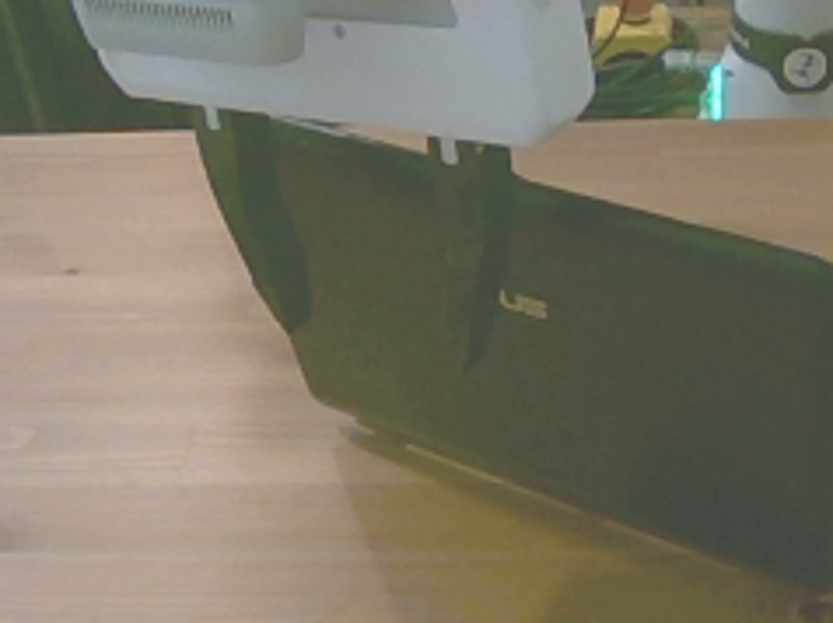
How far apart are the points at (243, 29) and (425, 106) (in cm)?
7.6
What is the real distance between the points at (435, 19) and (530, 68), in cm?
3.5
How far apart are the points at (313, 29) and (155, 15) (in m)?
0.07
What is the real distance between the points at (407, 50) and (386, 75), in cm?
1.4
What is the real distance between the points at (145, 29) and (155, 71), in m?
0.02
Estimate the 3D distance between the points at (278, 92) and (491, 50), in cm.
9.4
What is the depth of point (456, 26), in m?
0.42
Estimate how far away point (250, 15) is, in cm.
46.0
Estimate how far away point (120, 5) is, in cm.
48.9
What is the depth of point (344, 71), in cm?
45.0
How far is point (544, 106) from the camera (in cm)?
41.8
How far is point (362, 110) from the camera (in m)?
0.45
